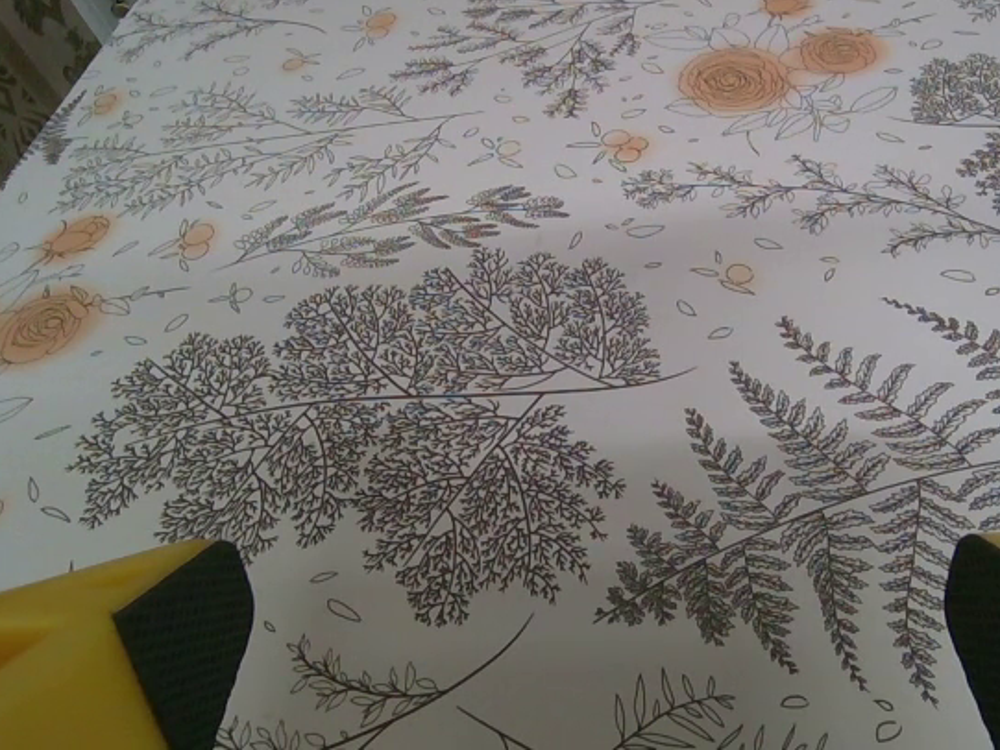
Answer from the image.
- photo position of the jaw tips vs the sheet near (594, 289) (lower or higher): lower
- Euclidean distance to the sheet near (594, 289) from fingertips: 12.1cm
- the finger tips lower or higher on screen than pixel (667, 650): higher
